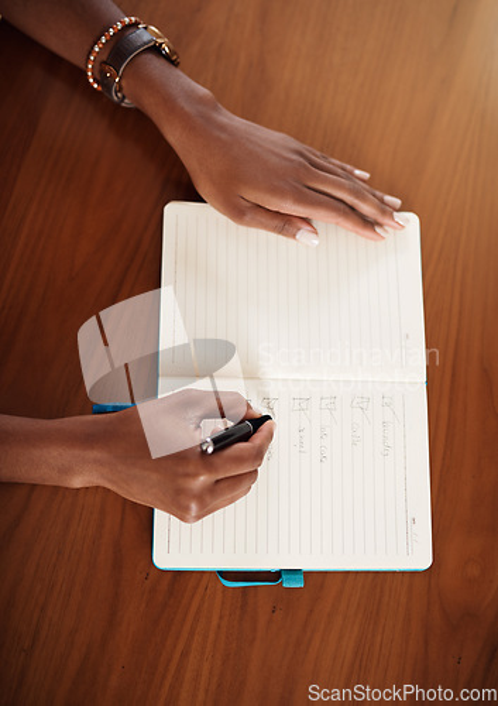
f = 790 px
1. Give me the range from the camera to the black pen at [233, 434]. Round it.
Roughly 56 centimetres
2. i need the depth for the open notebook at [312, 393]
Round it.
Roughly 62 centimetres
3. Give me the range from the camera to the beaded bracelet at [100, 45]. Round it.
Roughly 63 centimetres
4. Camera distance of the spot at pixel [483, 401]? Round it.
Roughly 64 centimetres
5. How far into the scene is the lined notebook page at [323, 487], counting from the camera? Round it.
Roughly 61 centimetres
6. Can you tell how far the spot at pixel [282, 564] is from the camera? Round it.
Roughly 60 centimetres
7. Distance of the spot at pixel [229, 124] from the lens? Round it.
Roughly 63 centimetres
